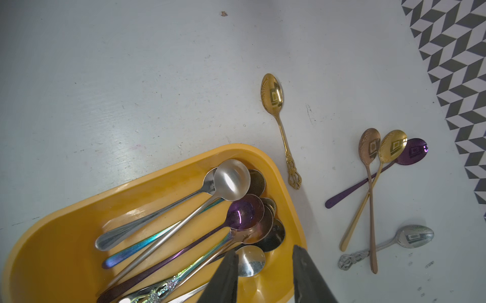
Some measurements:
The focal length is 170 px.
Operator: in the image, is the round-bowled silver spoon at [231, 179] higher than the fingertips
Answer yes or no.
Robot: Yes.
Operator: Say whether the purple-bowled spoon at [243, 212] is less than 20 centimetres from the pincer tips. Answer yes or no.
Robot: Yes.
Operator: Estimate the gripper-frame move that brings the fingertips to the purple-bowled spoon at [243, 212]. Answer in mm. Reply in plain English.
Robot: Measured from the fingertips in the gripper frame, the purple-bowled spoon at [243, 212] lies 15 millimetres left, 61 millimetres down and 96 millimetres forward.
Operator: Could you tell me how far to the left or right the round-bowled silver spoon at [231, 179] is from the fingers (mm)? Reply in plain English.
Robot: To line the gripper up with the round-bowled silver spoon at [231, 179], it needs to move 28 millimetres left.
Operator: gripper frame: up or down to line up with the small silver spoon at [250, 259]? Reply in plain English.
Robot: In the gripper's own frame, the vertical direction toward the small silver spoon at [250, 259] is down.
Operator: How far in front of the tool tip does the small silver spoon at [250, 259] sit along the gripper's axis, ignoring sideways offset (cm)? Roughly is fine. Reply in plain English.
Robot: Along where the gripper points, the separation between its tips and the small silver spoon at [250, 259] is 8 centimetres.
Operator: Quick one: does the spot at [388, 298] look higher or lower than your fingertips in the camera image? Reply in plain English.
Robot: In the camera image, the spot at [388, 298] appears lower than the fingertips.
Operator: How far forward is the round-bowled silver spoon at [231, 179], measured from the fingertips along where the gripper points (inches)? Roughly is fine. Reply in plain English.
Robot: Counting only the direction the gripper points, the round-bowled silver spoon at [231, 179] is ahead of the jaw tips by 4 inches.
